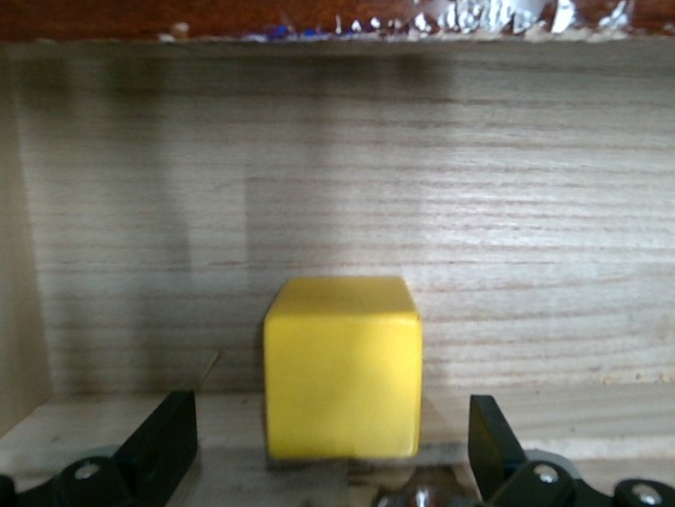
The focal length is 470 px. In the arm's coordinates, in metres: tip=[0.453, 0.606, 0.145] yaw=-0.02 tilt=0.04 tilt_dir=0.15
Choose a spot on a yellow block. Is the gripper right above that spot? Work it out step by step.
Yellow block: at (342, 336)
Where the gripper would land: (336, 406)
Offset right in the picture ≈ 0.002 m
Offset up in the picture ≈ 0.031 m
Picture right, in the arm's axes = (cos(yaw), sin(yaw)) = (cos(-0.02), sin(-0.02)) = (1.000, -0.020)
Picture up, in the arm's axes = (-sin(yaw), cos(yaw)) = (0.020, 1.000)
Move = offset right × picture right + offset up × picture up = 0.002 × (1.000, -0.020) + 0.031 × (0.020, 1.000) = (0.003, 0.031) m
New position = tip + move = (0.453, 0.606) + (0.003, 0.031) = (0.456, 0.637) m
Distance to move = √(0.003² + 0.031²) = 0.031 m
Lined up (within 0.02 m)? 0.031 ≥ 0.02, so no
